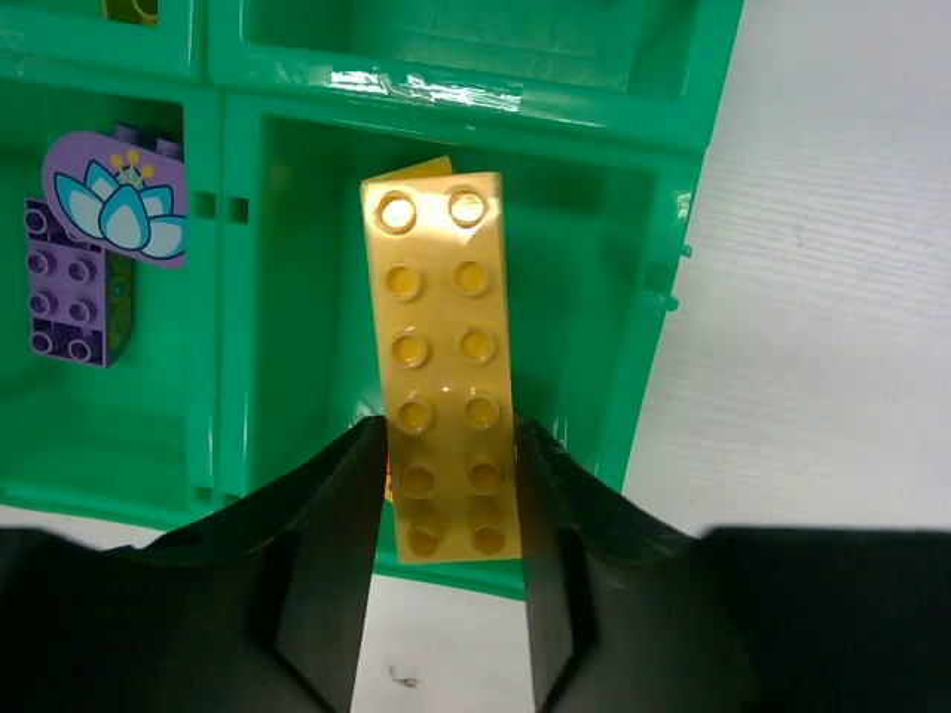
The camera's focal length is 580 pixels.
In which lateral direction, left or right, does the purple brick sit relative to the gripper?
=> left
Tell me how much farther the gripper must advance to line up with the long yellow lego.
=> approximately 0.5 cm
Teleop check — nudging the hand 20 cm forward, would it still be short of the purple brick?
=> no
